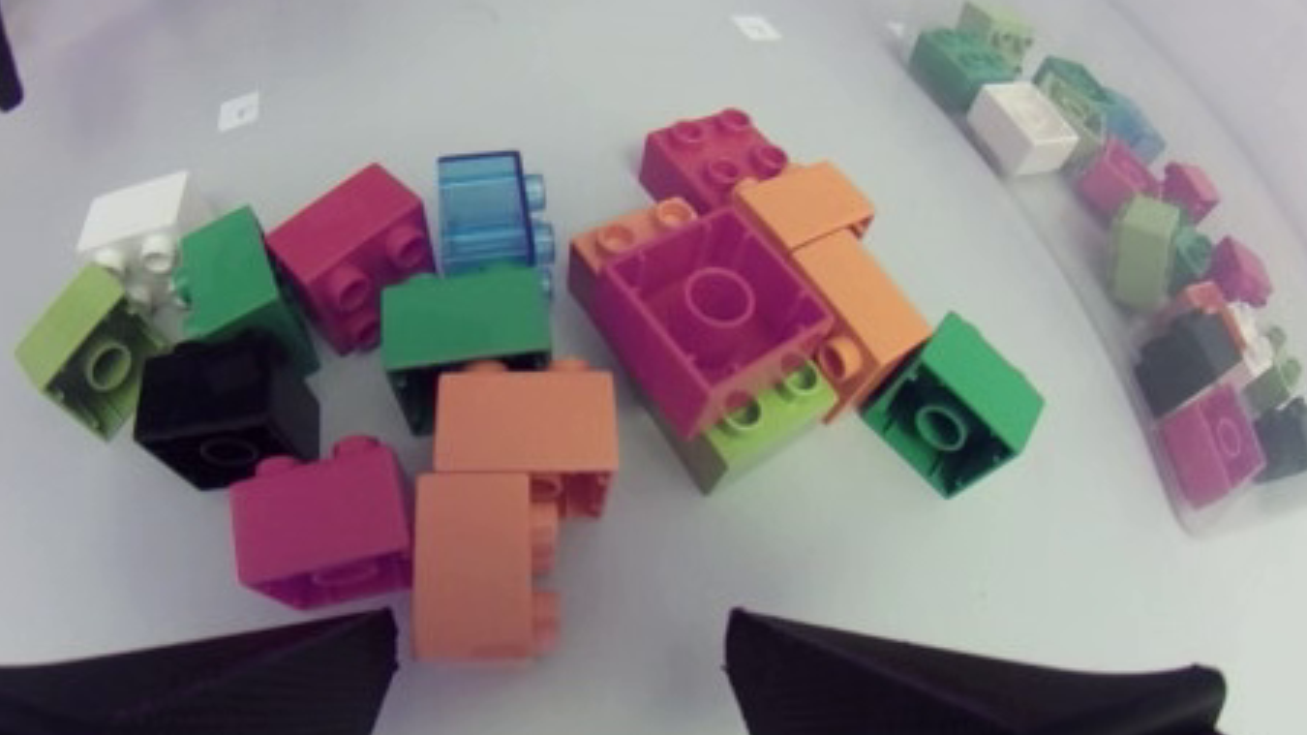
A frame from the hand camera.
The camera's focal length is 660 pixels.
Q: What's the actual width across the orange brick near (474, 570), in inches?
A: 0.8 in
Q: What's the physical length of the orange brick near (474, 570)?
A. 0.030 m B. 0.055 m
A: A
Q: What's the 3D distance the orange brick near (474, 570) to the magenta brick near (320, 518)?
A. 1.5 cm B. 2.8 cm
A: B
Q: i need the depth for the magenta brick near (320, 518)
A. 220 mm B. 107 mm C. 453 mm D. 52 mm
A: B
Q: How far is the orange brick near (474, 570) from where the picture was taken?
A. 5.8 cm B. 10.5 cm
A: B
